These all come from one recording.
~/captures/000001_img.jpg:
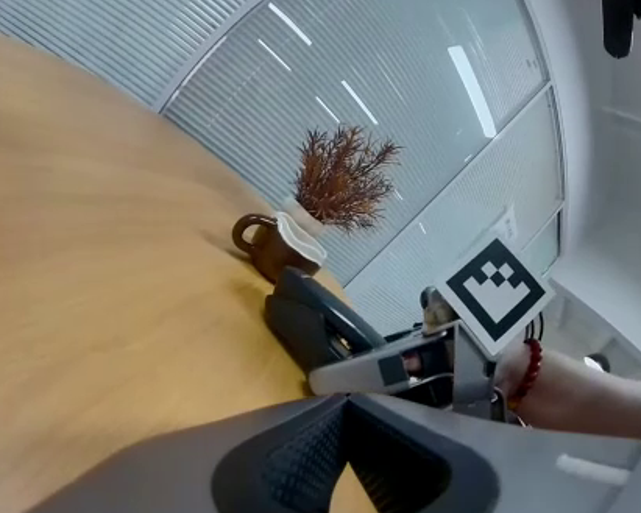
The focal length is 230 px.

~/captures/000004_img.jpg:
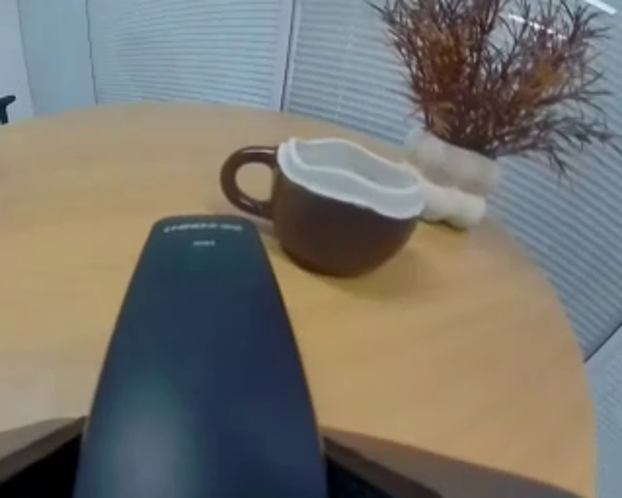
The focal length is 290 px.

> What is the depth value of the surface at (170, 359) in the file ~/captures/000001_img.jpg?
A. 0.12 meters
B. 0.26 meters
A.
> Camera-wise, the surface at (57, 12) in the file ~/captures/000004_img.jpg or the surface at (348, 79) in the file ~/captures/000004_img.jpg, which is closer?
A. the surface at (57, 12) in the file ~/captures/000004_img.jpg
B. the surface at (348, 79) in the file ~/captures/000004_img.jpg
B.
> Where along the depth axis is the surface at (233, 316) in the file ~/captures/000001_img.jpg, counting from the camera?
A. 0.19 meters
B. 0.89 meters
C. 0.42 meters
A.
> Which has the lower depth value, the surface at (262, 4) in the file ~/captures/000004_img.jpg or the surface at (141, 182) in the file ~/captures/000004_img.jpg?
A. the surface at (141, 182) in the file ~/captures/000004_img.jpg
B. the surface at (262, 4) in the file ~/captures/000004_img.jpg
A.
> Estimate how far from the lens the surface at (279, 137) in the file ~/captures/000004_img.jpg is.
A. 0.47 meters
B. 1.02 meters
A.
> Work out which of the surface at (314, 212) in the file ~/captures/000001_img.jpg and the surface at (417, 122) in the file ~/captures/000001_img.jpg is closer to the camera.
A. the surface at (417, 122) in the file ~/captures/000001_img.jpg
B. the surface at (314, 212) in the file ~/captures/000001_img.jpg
B.
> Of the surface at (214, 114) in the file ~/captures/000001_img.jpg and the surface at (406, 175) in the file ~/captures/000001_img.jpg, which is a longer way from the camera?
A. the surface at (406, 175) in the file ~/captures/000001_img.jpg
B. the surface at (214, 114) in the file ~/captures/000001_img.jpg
A.
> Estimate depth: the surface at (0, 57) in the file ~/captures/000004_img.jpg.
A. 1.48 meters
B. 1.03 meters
B.
